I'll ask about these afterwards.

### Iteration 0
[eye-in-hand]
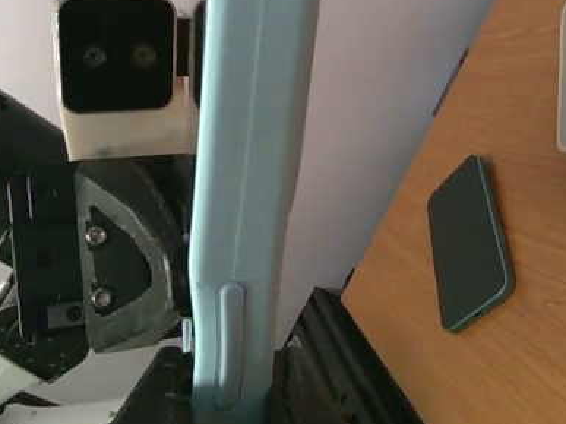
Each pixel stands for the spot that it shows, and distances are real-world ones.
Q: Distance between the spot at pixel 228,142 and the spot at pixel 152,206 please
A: around 9.6 cm

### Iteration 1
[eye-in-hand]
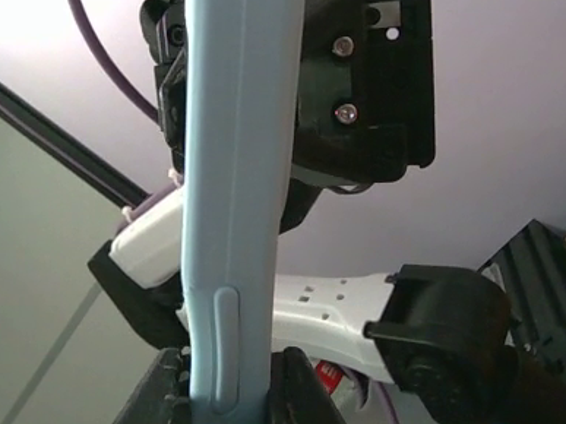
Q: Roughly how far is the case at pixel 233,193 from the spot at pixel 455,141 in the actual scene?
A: around 64.3 cm
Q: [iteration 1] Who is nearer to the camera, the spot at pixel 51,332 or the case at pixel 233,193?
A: the case at pixel 233,193

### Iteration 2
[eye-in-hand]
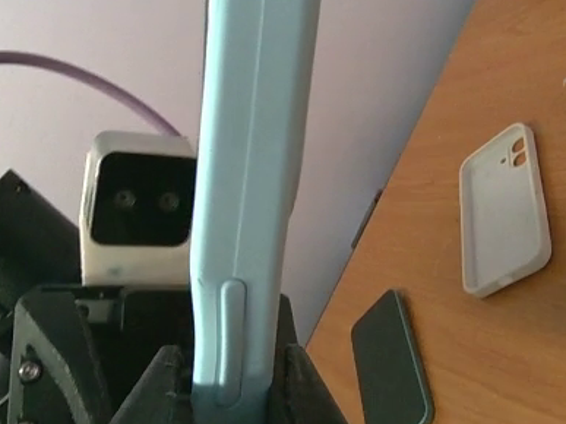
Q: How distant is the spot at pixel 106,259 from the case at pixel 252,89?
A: around 18.1 cm

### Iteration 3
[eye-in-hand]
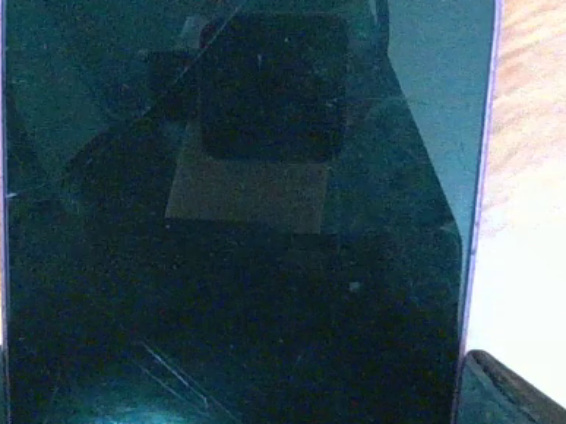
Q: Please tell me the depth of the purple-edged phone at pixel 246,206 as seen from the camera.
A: around 8.6 cm
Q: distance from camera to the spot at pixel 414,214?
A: around 8.8 cm
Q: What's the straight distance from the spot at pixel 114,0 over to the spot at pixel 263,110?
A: around 2.7 cm

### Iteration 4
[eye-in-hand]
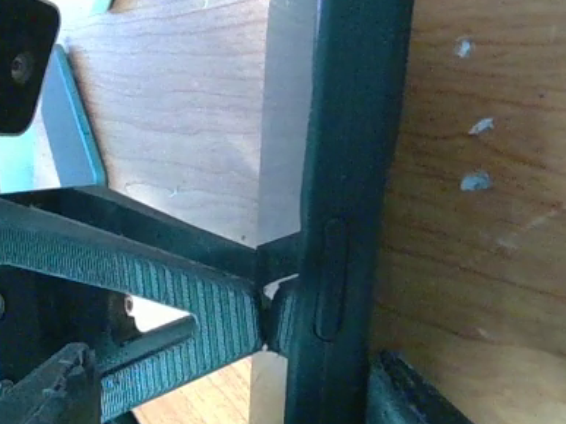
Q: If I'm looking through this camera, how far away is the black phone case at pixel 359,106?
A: around 8.0 cm

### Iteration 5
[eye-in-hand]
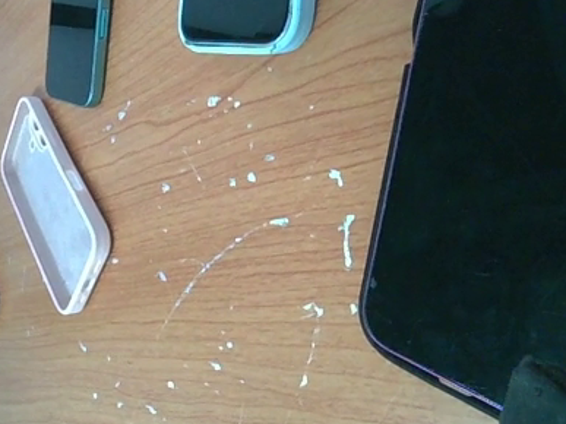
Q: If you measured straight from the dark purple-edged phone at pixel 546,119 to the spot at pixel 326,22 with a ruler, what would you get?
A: around 9.3 cm
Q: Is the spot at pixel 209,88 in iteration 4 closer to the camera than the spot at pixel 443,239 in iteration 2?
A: yes
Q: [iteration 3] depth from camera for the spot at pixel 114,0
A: around 7.9 cm
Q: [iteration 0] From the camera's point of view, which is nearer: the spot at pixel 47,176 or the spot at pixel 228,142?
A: the spot at pixel 228,142
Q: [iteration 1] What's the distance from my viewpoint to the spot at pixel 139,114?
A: around 73.7 cm
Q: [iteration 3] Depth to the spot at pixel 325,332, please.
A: around 9.0 cm
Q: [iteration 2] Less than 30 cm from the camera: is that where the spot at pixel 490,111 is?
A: no
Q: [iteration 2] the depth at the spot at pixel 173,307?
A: around 22.8 cm
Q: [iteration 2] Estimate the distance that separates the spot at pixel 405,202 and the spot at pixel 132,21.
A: around 39.0 cm
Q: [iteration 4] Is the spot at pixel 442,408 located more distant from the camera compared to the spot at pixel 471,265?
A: no
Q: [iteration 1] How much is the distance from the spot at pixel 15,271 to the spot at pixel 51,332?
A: around 13.7 cm
